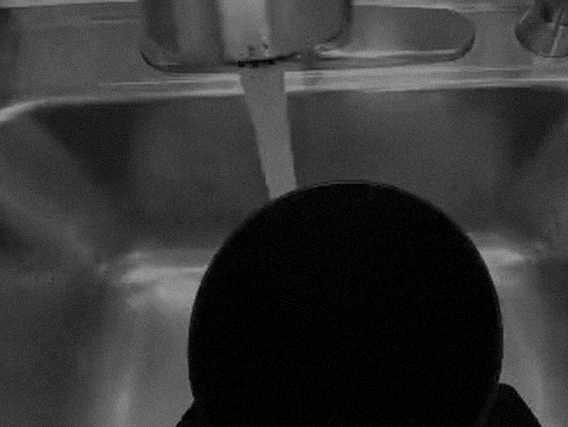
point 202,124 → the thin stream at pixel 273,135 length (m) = 0.239
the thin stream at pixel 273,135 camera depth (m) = 0.140
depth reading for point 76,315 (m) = 0.425
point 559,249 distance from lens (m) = 0.393
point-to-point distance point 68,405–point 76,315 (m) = 0.083
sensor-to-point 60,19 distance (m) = 0.408
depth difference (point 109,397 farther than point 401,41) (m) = 0.084
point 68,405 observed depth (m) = 0.396
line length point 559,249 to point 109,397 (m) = 0.485
